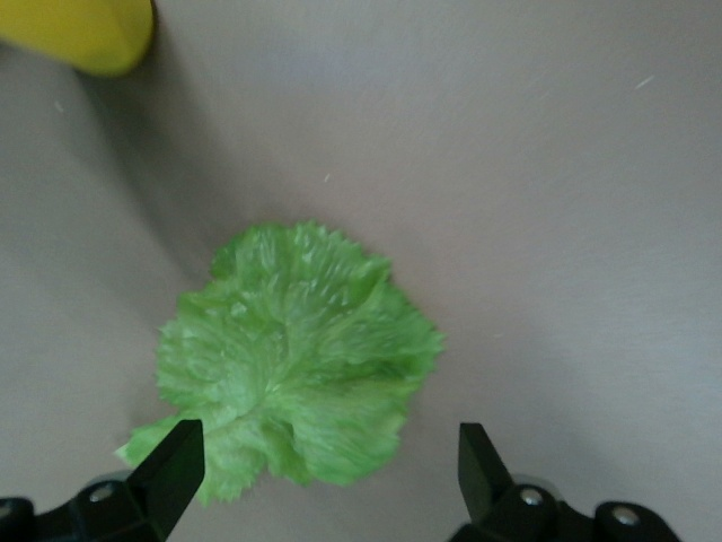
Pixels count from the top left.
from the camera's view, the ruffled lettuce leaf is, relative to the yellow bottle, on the right.
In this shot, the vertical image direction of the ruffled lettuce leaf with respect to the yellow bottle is down.
